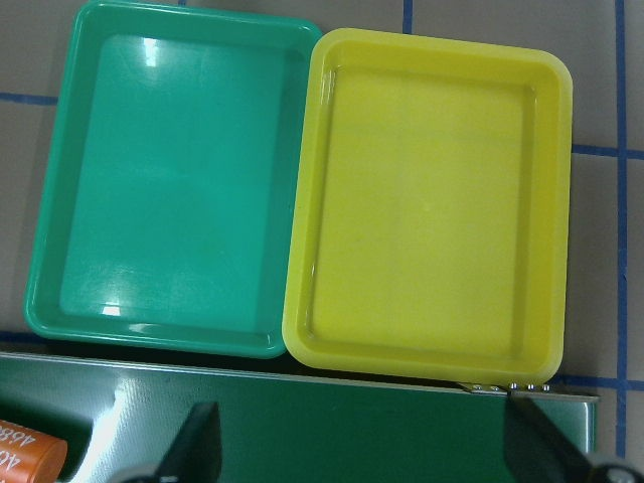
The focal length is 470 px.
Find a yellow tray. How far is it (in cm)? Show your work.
Pixel: (430, 238)
Endpoints: (419, 375), (450, 40)
Apparent size = √((450 - 419)² + (375 - 40)²) = 336 px
Physical size ≈ 32.8 cm
Distance from the camera = focal length × physical size / apparent size = 470 × 32.8 / 336 = 45.9 cm
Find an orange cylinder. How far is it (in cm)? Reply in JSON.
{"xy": [32, 455], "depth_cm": 34.6}
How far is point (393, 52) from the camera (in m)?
0.472
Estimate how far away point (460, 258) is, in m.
0.467
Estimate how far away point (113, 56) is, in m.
0.480
